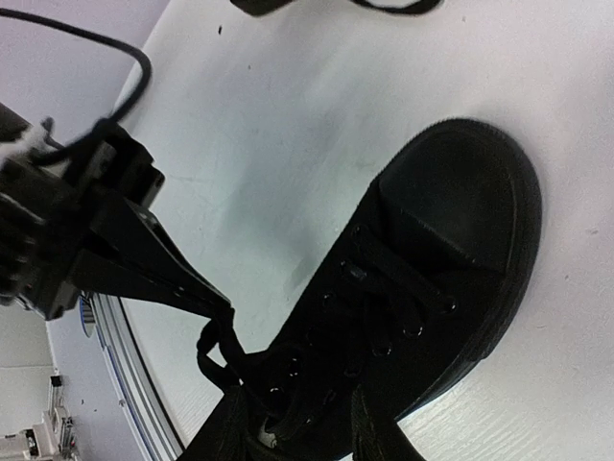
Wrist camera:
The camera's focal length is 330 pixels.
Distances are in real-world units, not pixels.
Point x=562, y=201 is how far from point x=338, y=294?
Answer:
11.6 centimetres or so.
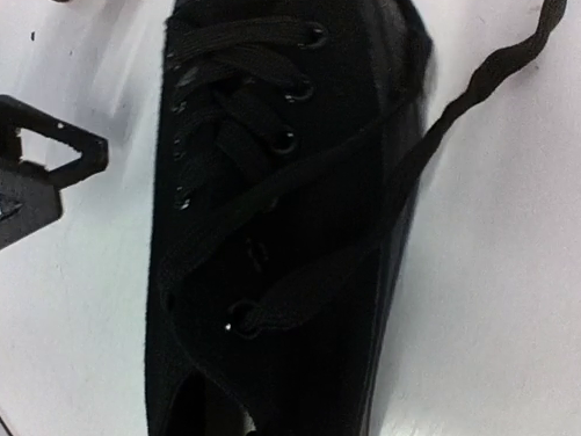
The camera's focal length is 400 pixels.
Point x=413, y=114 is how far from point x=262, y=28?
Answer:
6.1 centimetres or so.
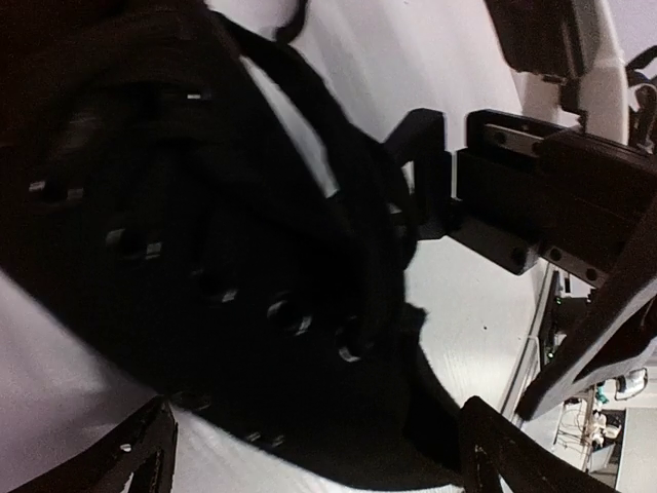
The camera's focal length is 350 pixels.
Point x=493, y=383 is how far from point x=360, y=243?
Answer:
30.0 centimetres or so.
